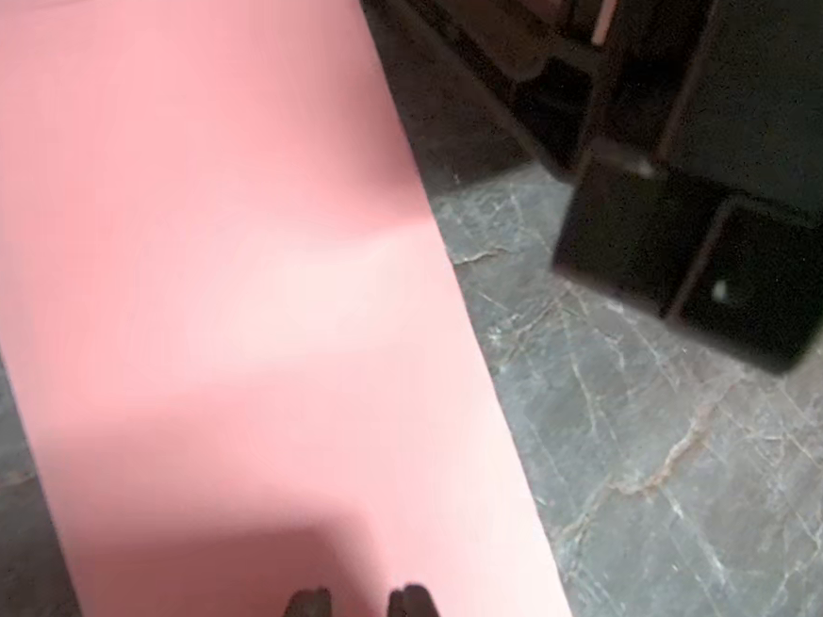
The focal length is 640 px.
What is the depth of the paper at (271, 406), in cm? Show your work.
True size ≈ 7.5 cm
Opposite edges: (40, 480), (475, 343)
Size in pixels = √((475 - 40)² + (480 - 343)²) = 456 px
Distance = focal length × true size / size in pixels = 640 × 7.5 / 456 = 10.5 cm
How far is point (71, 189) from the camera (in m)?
0.099
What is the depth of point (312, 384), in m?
0.108
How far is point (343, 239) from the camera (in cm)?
11.5
